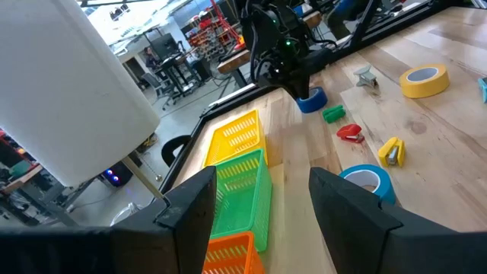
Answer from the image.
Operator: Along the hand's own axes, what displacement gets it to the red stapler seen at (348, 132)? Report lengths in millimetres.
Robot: 145 millimetres to the right, 62 millimetres down, 257 millimetres forward
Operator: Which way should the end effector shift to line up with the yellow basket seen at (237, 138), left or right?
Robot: left
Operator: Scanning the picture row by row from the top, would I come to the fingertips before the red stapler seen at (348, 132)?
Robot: no
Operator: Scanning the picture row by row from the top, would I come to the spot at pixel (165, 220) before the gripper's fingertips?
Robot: no
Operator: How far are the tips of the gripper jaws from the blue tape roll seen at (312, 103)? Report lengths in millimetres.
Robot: roughly 435 millimetres
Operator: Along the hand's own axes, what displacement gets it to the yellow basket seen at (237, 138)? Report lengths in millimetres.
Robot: 29 millimetres to the left, 129 millimetres down, 420 millimetres forward
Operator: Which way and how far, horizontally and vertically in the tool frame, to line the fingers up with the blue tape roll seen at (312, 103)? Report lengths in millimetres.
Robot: 128 millimetres to the right, 50 millimetres down
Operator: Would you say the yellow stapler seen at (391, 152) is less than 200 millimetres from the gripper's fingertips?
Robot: no
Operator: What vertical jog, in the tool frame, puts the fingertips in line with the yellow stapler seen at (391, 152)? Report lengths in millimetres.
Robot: 63 millimetres down
